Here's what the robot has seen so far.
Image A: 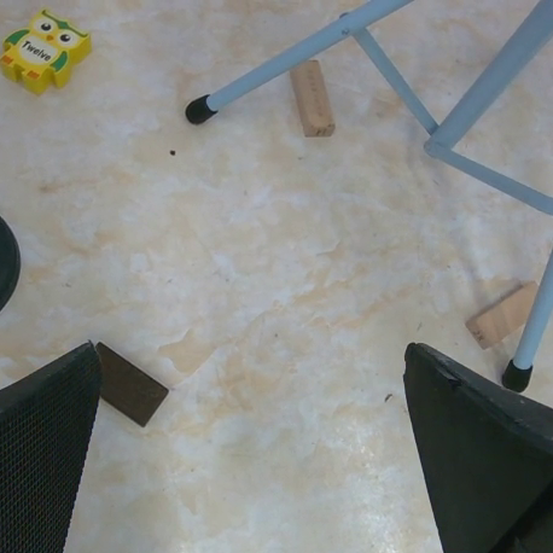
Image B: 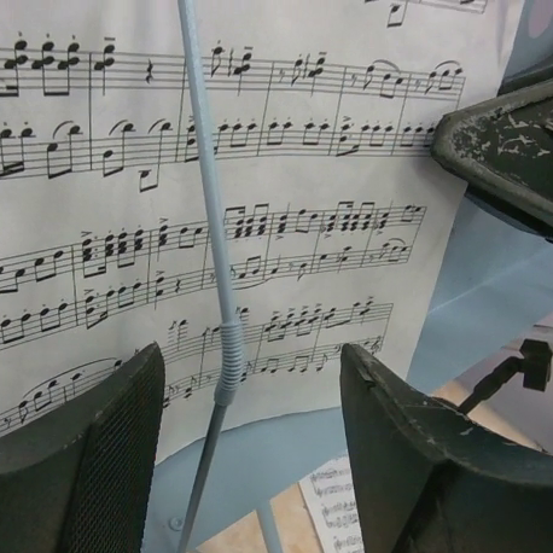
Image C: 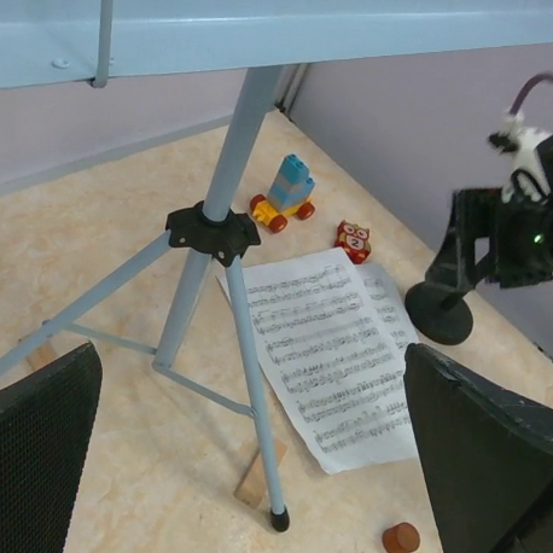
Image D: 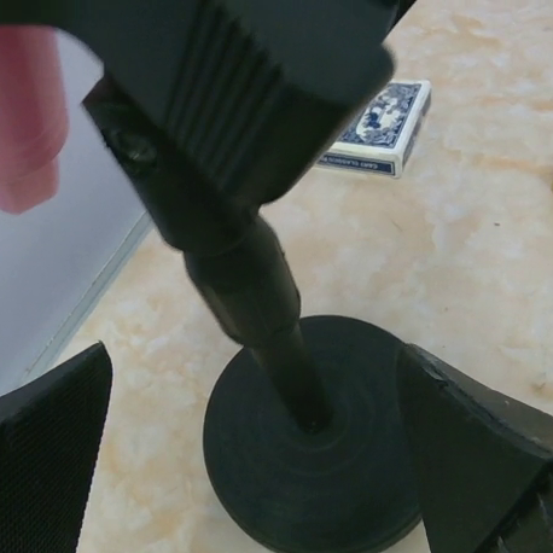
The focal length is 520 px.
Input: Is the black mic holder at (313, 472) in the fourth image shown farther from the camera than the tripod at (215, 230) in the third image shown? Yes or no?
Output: No
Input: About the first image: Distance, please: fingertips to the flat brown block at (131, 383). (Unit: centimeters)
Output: 22.9 cm
